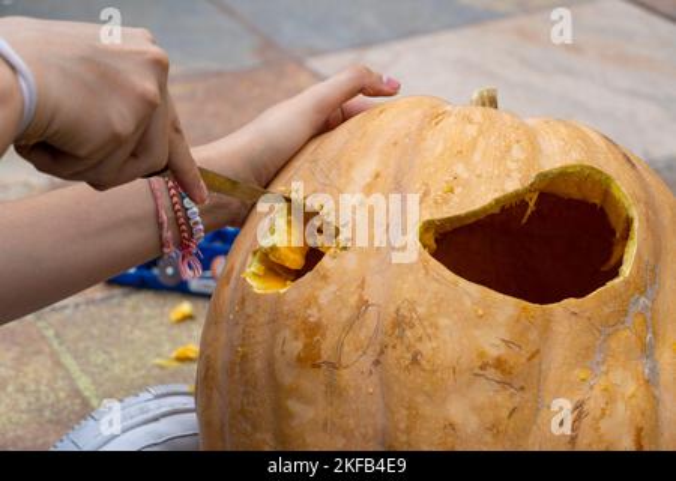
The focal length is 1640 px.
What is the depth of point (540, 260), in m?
1.086
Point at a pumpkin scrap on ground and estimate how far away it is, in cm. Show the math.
Position in the image: (179, 356)
Endpoints: (155, 364), (199, 349)
Size in pixels = sqrt((199 - 155)**2 + (364 - 349)**2) = 46 px
Real size ~ 4.0 cm
Distance from the camera = focal length * real size / size in pixels = 1640 * 4.0 / 46 = 142.6 cm
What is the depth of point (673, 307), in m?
0.986
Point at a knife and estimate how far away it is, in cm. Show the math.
Position in the image: (233, 187)
Endpoints: (200, 175), (289, 199)
Size in pixels = sqrt((289 - 200)**2 + (199 - 175)**2) = 92 px
Real size ~ 5.7 cm
Distance from the camera = focal length * real size / size in pixels = 1640 * 5.7 / 92 = 101.6 cm
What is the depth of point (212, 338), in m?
1.032
